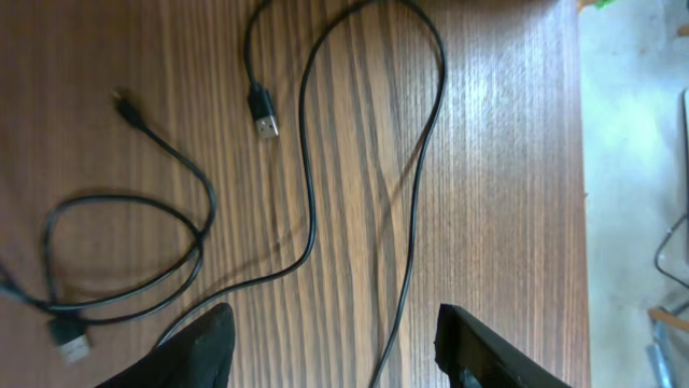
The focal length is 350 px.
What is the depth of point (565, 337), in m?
0.26
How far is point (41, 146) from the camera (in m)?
0.21
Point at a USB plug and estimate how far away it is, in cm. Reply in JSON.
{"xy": [262, 108], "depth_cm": 22.0}
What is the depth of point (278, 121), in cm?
22.8
